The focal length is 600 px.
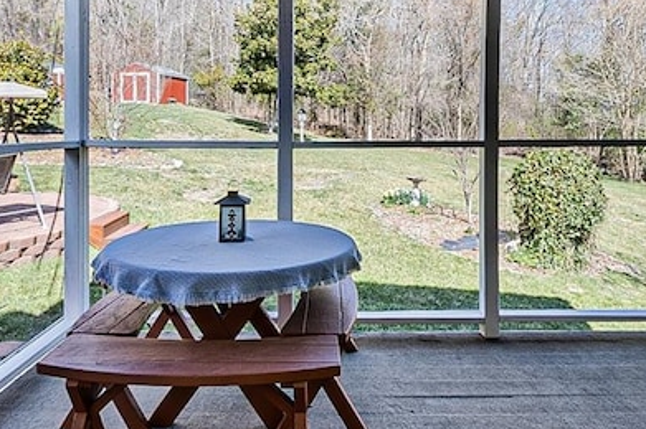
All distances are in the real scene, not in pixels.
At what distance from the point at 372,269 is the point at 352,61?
1433mm

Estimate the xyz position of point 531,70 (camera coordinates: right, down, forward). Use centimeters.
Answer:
(140, -97, 396)

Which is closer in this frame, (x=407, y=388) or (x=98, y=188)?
(x=407, y=388)

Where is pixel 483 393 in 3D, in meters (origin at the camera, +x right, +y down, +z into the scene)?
(0.83, 0.92, 3.06)

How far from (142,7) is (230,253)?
2.33 meters

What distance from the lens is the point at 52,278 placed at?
3.87 meters

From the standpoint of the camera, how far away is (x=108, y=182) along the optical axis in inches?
164

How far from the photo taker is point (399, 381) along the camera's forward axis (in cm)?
322

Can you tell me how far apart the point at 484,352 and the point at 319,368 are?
1902 mm

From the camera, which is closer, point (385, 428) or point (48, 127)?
point (385, 428)

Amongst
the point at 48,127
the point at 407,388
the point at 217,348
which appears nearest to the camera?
the point at 217,348

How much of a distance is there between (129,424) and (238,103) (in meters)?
2.19

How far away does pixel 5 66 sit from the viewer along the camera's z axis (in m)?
3.34

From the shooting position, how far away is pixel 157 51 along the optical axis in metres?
4.06

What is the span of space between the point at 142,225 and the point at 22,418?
1.65 meters

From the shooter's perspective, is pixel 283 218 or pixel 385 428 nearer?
pixel 385 428

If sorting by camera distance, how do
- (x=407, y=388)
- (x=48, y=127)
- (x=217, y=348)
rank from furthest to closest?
(x=48, y=127) > (x=407, y=388) > (x=217, y=348)

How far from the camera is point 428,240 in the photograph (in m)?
4.15

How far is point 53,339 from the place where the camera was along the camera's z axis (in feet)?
12.4

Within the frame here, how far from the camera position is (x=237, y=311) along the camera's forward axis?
103 inches

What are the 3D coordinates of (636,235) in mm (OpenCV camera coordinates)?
(2171, 143, 4052)

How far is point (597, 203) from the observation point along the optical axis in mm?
4047

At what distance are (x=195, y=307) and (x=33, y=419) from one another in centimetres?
107
